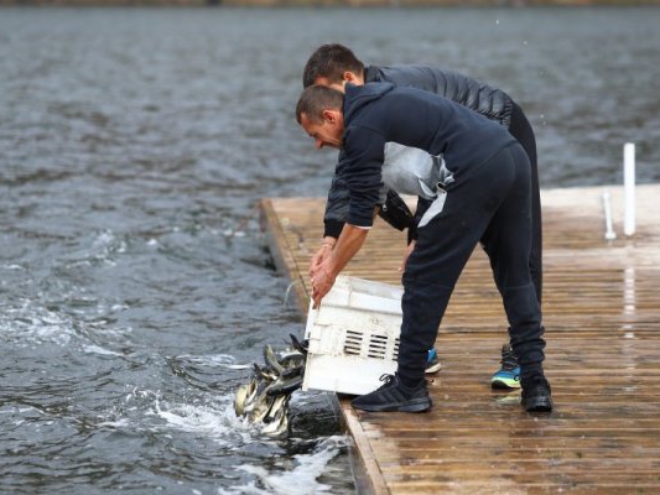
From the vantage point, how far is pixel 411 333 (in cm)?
1205

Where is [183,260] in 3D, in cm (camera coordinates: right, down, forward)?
(-144, 13, 2513)

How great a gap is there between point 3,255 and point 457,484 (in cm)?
1508

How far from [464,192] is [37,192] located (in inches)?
868

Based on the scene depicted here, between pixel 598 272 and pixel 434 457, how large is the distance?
8.08 m

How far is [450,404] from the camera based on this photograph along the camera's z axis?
12.8 metres

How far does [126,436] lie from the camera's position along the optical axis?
14299 mm

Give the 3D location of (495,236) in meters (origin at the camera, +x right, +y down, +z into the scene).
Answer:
(0.79, -0.05, 12.08)

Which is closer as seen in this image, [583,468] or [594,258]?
[583,468]

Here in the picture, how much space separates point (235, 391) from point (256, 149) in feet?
92.1

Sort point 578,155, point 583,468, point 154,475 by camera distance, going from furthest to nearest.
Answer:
point 578,155, point 154,475, point 583,468

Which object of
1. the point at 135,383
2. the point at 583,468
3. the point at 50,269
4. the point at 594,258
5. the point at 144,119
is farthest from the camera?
the point at 144,119

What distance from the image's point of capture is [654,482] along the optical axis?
35.1 ft

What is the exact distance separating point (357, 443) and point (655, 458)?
4.56 ft

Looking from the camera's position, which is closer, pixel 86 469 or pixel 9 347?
pixel 86 469

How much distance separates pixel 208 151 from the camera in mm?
42755

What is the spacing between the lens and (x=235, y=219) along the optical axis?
1183 inches

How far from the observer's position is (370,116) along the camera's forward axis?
1141 cm

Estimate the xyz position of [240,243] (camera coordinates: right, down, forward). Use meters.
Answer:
(-0.95, -0.05, 27.08)

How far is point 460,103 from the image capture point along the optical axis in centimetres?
1289

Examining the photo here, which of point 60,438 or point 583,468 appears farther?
point 60,438

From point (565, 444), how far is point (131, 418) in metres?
4.10

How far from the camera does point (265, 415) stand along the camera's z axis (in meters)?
14.1
